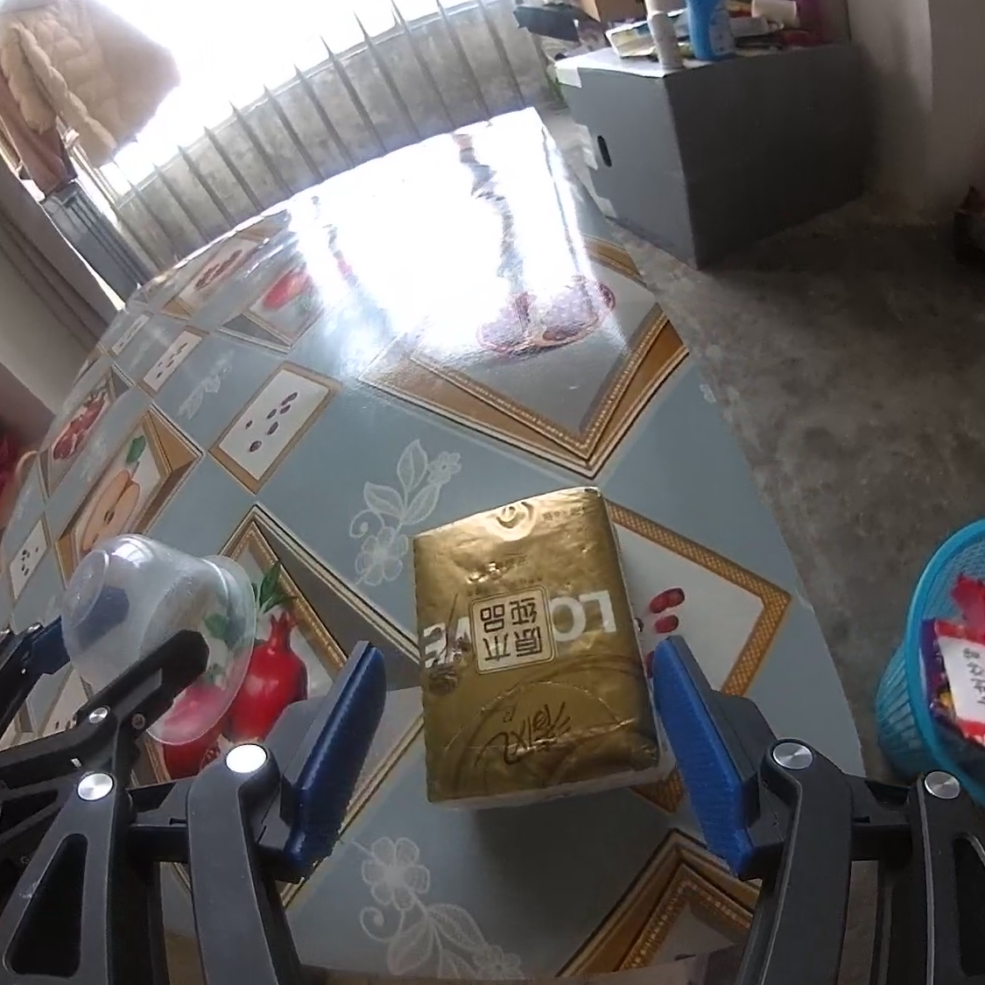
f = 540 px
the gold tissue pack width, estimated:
5.1 centimetres.
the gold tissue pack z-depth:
11.9 centimetres.
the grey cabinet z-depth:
67.9 centimetres.
